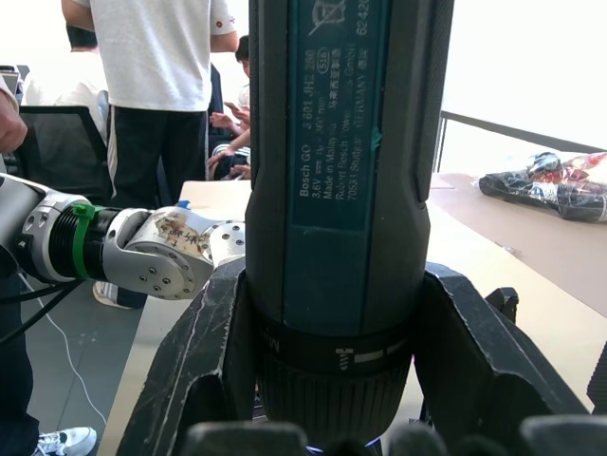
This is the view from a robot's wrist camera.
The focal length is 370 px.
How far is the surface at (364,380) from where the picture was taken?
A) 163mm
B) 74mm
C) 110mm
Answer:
B
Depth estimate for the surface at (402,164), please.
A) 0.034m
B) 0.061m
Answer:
B
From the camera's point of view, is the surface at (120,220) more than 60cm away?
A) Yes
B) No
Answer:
B
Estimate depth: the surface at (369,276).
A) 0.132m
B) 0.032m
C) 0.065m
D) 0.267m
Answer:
C
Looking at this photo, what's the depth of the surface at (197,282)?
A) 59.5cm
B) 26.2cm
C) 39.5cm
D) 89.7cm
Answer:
B
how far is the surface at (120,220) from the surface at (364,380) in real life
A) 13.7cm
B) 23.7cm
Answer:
B
